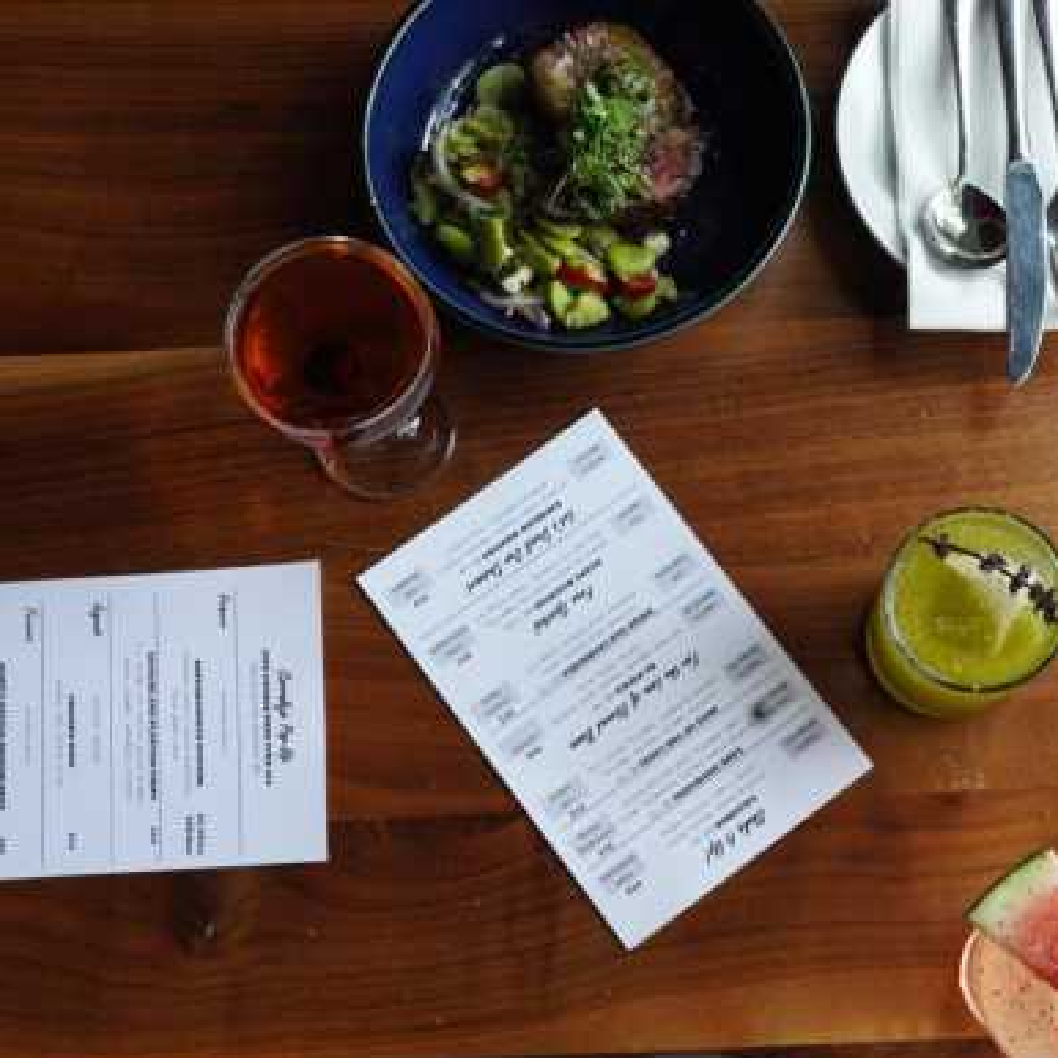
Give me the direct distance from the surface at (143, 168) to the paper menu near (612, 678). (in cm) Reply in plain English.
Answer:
Roughly 31.7 centimeters in a straight line.
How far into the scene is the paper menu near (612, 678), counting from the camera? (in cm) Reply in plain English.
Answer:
That's 104.3 centimeters.
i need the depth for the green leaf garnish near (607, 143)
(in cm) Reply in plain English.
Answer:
Roughly 102.5 centimeters from the viewpoint.
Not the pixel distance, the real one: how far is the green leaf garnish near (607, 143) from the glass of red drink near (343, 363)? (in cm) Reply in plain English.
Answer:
Estimated: 14.9 centimeters.
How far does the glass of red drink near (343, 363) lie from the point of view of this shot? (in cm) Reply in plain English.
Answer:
The glass of red drink near (343, 363) sits about 102.1 centimeters away.
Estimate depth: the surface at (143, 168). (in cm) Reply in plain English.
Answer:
Its depth is about 107.1 centimeters.
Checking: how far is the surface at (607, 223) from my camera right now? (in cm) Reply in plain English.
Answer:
Close to 104.8 centimeters.
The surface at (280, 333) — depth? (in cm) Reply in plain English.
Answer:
Somewhere near 101.4 centimeters.
